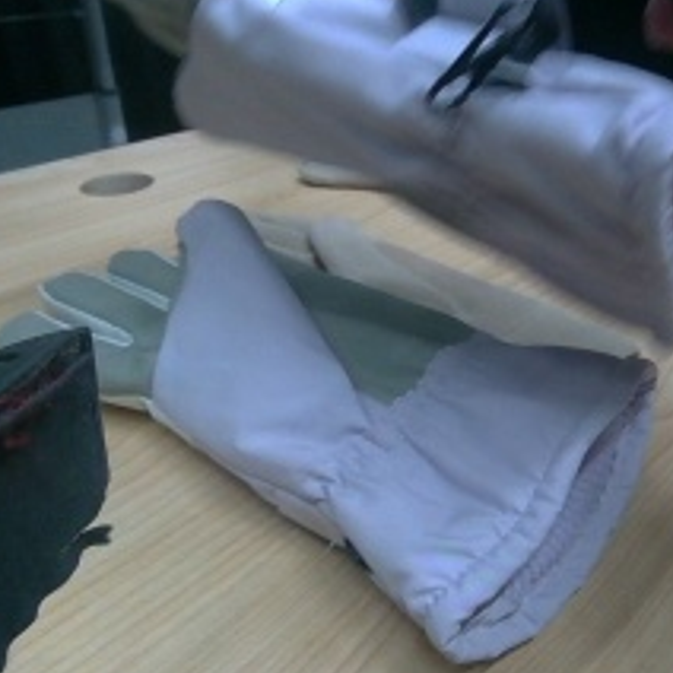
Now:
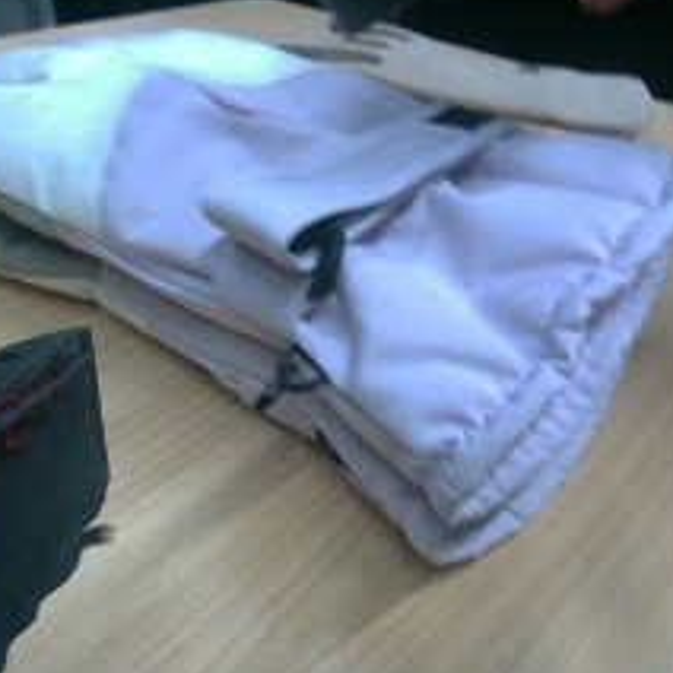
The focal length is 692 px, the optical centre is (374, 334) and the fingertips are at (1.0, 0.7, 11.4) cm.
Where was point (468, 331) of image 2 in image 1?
[471, 468]
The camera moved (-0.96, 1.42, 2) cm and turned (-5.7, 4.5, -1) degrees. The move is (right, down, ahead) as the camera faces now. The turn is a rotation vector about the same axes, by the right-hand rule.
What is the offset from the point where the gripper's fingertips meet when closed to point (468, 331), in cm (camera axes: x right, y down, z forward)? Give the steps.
In image 1: (471, 468)
Lens distortion: small
Corrected for the turn = (471, 468) rotated by (5.7, -4.5, 1) degrees = (413, 398)
Parallax in y = 398 - 331 = 67 px
Pixels from centre = 398 - 334 = 64 px
Depth = (focal length * move down - pixels from centre * move ahead) / parallax = (692 * 1.42 - 64 * 2) / 67 = (982.64 - 128) / 67 = 854.64 / 67 = 12.8 cm
Right of the camera = (x - centre x) * depth / focal length = (468 - 374) * 12.8 / 692 = 1.7 cm
Down from the camera = (y - centre y) * depth / focal length = (331 - 334) * 12.8 / 692 = -0.1 cm
Offset = (right, down, depth) - fingertips = (1.7, -0.1, 12.8) - (1.0, 0.7, 11.4) = (0.7, -0.8, 1.4) cm
Would closing now pinch that exact spot? no
